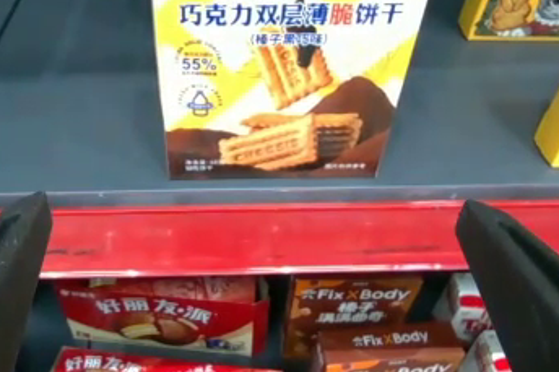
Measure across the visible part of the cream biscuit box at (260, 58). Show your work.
Physical size: about 11.4 cm
Edges: (156, 58), (410, 58)
Apparent size = 410 - 156 = 254 px
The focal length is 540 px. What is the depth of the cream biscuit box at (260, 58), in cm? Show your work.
Distance from the camera = focal length * physical size / apparent size = 540 * 11.4 / 254 = 24.2 cm
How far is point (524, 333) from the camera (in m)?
0.095
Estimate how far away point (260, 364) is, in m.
0.634
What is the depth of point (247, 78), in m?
0.245
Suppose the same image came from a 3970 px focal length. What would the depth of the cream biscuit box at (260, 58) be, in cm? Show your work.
Distance from the camera = focal length * physical size / apparent size = 3970 * 11.4 / 254 = 178.2 cm
